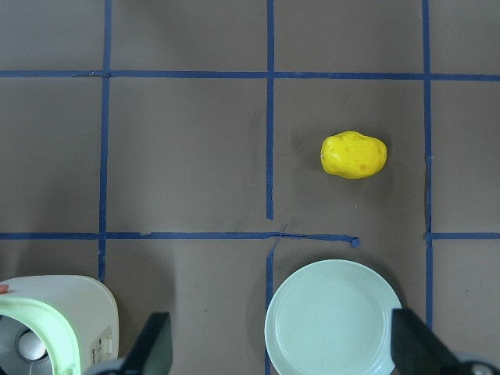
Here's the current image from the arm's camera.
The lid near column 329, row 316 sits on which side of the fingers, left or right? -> right
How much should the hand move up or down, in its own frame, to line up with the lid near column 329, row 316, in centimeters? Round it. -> 16cm down
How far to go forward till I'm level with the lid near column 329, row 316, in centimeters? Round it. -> 35cm
